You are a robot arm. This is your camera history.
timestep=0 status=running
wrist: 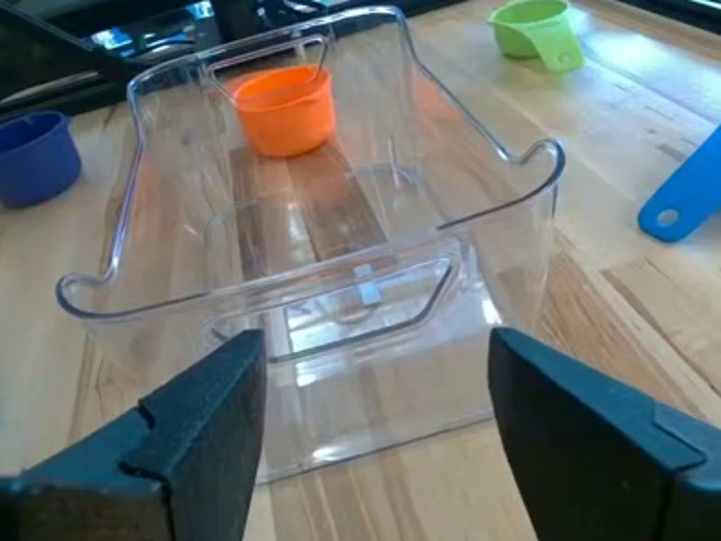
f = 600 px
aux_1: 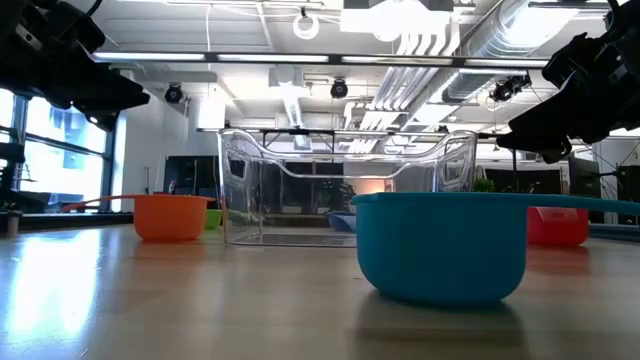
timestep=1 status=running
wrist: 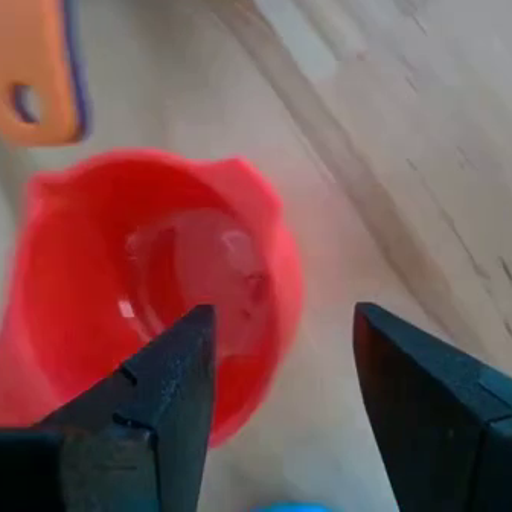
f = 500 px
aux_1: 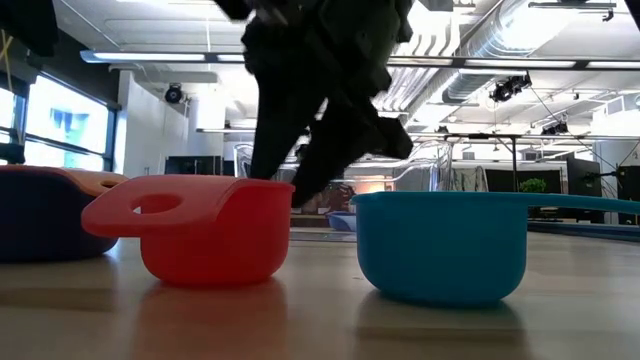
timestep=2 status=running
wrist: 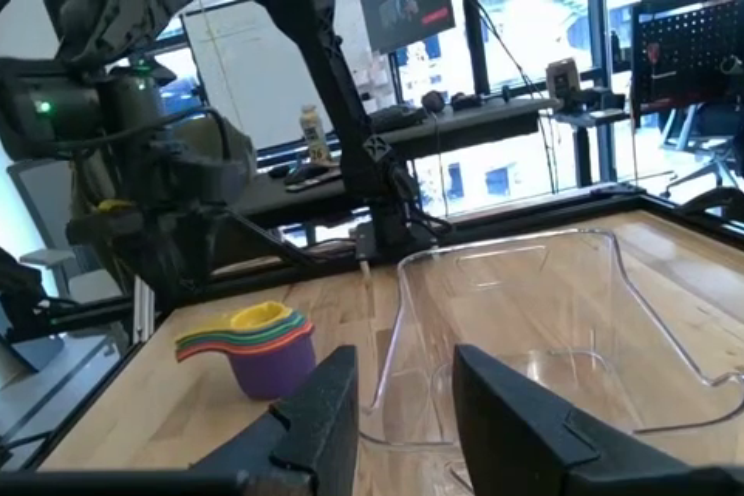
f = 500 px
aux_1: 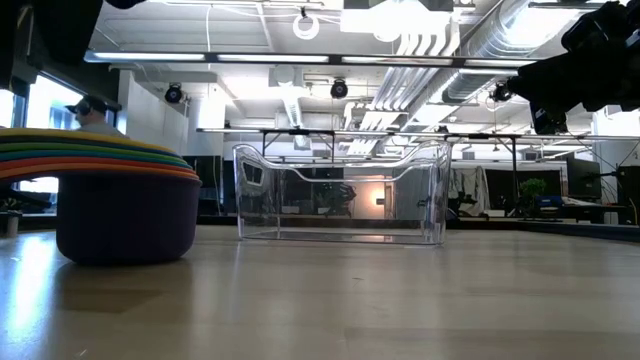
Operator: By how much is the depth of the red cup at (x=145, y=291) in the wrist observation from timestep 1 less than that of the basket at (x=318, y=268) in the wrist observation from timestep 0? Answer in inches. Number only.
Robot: 1.0
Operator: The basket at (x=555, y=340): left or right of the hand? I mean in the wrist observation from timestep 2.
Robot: right
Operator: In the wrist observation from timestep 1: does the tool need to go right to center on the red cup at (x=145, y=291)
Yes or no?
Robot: no
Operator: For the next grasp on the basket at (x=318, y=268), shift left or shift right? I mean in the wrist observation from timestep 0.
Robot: left
